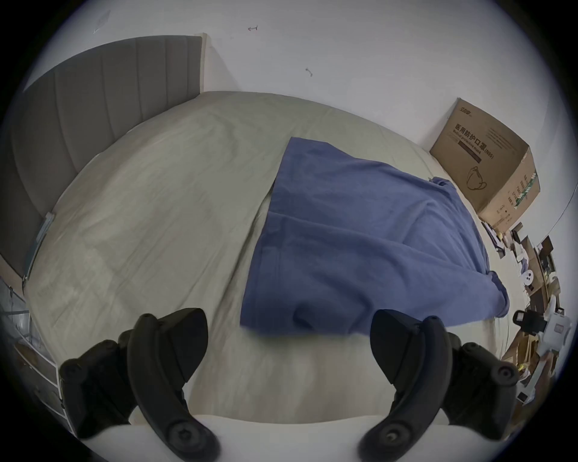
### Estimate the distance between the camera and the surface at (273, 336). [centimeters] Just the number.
13

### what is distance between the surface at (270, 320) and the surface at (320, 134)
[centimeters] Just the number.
46

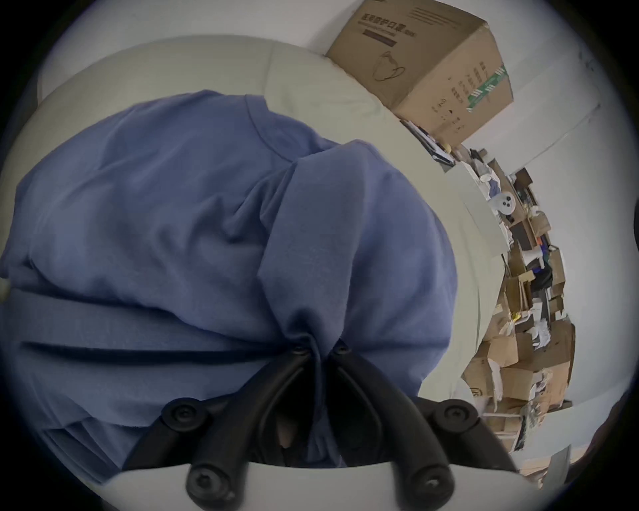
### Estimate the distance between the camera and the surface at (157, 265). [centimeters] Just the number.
8

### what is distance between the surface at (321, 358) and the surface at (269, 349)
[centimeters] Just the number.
3

